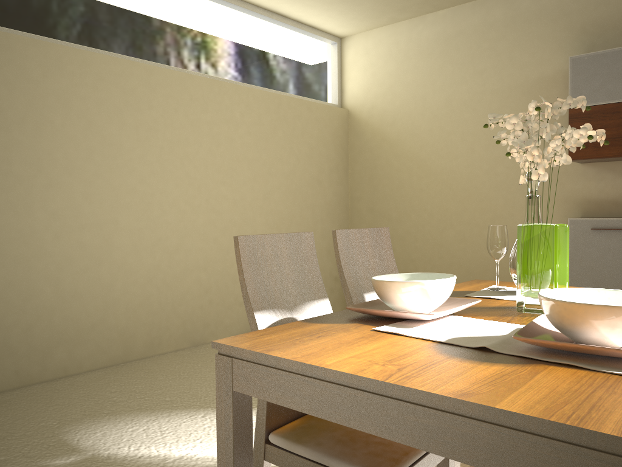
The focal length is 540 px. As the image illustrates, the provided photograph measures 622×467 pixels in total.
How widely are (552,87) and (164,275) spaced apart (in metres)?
3.52

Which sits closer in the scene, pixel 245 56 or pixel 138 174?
pixel 138 174

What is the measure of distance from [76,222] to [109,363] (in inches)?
40.6

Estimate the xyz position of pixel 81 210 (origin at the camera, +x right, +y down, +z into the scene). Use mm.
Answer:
(-1562, -159, 3668)

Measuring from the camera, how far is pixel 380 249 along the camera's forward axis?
2.18m

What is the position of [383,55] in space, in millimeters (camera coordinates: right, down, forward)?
(752, -1840, 5578)

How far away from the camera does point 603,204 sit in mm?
4279

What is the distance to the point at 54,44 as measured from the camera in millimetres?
3513

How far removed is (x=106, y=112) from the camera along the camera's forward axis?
3.79 metres

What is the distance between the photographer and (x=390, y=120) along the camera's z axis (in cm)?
555

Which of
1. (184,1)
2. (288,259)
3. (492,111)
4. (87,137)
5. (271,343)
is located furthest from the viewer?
(492,111)

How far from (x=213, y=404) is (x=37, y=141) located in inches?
78.8

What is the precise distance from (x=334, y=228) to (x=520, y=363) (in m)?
4.75

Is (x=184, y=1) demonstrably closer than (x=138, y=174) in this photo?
No

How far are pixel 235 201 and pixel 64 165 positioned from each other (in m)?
1.50

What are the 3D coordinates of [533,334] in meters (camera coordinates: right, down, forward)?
(0.47, 0.21, 1.15)

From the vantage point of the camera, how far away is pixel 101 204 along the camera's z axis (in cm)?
378

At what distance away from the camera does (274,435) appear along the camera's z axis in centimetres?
148

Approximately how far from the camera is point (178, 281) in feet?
14.0

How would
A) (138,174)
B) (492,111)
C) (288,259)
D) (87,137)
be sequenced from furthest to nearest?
(492,111)
(138,174)
(87,137)
(288,259)

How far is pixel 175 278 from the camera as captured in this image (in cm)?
424

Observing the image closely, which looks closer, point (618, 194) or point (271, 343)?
point (271, 343)

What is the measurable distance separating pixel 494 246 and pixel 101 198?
112 inches
